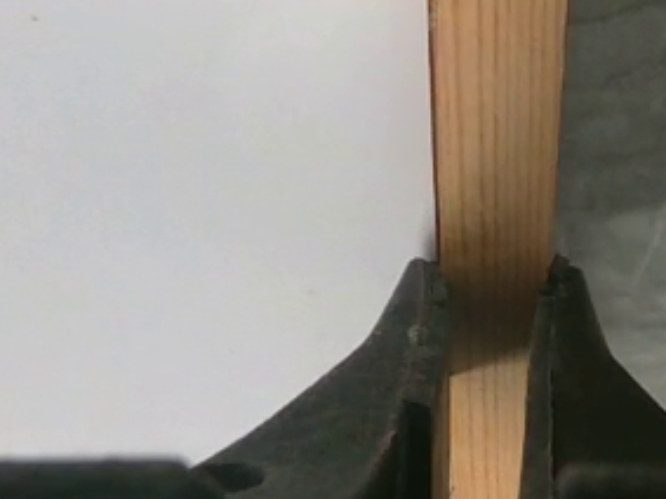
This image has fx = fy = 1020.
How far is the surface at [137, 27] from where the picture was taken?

The camera sees the surface at [137, 27] at a depth of 5.8 in.

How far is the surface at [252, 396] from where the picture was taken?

The camera sees the surface at [252, 396] at a depth of 7.9 in.

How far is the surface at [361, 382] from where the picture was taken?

The camera sees the surface at [361, 382] at a depth of 3.9 in.

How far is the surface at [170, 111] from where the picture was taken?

The camera sees the surface at [170, 111] at a depth of 6.2 in.

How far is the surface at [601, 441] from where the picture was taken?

The camera sees the surface at [601, 441] at a depth of 3.2 in.

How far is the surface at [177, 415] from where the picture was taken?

The camera sees the surface at [177, 415] at a depth of 8.2 in.

